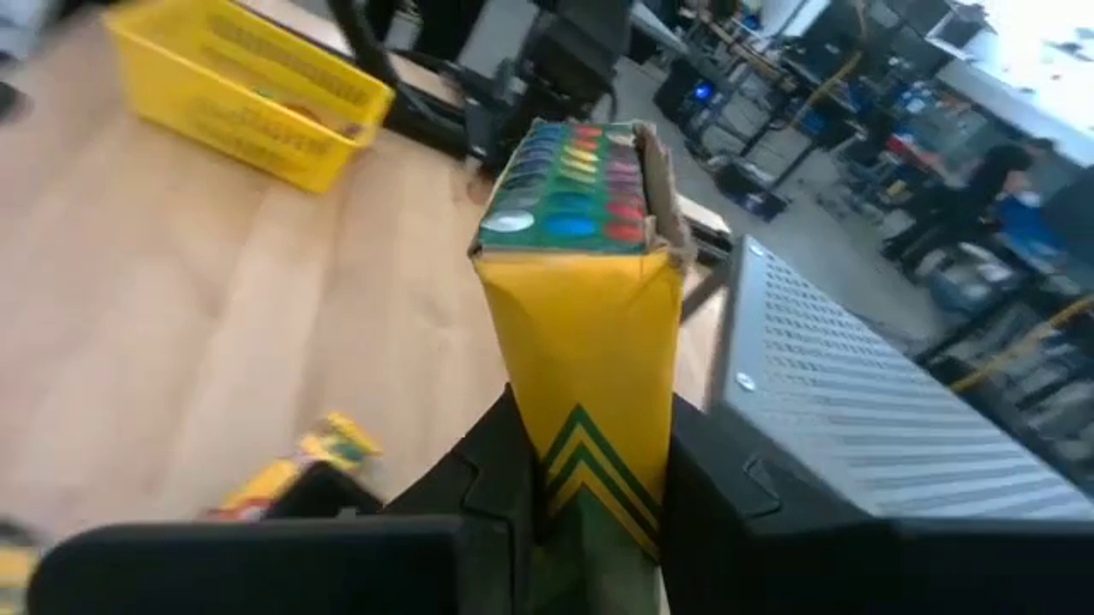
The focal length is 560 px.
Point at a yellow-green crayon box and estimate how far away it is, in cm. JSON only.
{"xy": [583, 301], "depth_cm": 6.6}
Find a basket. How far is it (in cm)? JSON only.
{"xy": [176, 36], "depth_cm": 39.5}
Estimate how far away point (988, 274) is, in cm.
330.8
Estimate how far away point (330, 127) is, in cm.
44.7
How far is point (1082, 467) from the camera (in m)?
2.221
